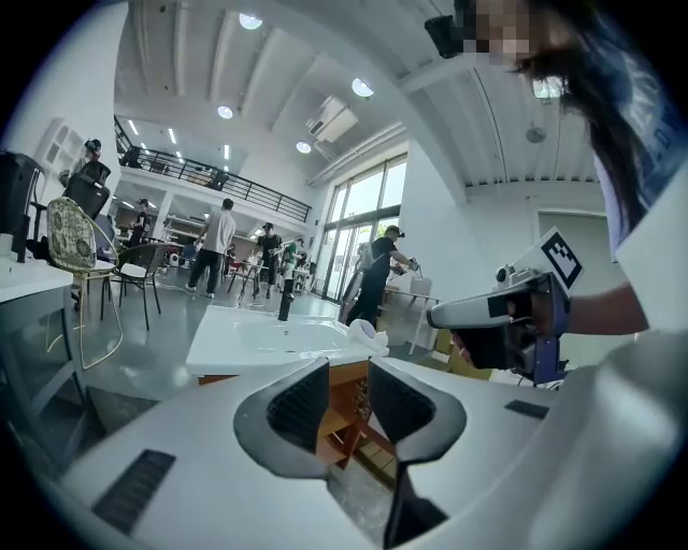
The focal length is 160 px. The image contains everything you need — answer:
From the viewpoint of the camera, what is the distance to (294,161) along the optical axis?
5579mm

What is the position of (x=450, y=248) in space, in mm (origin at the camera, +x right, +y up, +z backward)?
(1648, 452, -2297)

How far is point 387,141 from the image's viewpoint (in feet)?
11.652

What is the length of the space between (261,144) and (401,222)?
6090mm

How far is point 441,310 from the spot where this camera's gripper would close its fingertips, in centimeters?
10.0

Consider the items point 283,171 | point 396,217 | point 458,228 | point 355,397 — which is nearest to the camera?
point 355,397

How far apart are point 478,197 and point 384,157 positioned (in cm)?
317.5

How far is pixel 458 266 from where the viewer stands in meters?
2.177

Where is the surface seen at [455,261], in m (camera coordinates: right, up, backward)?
(1.666, 0.240, -2.222)

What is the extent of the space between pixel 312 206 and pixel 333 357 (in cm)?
701.4

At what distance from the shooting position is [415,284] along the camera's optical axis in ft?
6.997

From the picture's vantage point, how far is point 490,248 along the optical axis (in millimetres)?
1839

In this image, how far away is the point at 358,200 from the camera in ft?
15.760

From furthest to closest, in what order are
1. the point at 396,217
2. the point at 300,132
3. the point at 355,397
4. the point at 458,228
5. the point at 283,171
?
the point at 283,171 > the point at 300,132 > the point at 396,217 > the point at 458,228 > the point at 355,397

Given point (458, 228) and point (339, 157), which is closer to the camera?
point (458, 228)

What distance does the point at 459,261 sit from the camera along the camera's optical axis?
2176 mm

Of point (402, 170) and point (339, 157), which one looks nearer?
point (402, 170)

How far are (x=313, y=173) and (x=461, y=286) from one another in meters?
6.844

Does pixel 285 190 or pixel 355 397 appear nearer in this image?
pixel 355 397

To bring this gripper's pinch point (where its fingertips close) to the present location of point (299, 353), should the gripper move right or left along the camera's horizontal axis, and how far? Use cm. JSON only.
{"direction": "left", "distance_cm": 13.6}

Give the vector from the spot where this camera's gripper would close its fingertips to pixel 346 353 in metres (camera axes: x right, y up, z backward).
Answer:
(-0.008, -0.187, -0.369)

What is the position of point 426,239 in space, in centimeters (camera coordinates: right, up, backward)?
(139.4, 67.1, -264.6)

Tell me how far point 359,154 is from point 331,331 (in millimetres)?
5421

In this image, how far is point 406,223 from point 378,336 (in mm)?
2925

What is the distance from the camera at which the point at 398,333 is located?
243.9 cm

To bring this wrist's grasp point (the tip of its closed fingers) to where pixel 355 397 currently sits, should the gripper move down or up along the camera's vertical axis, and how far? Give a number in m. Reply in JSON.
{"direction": "down", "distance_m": 0.481}

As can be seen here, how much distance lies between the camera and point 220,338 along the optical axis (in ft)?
1.192
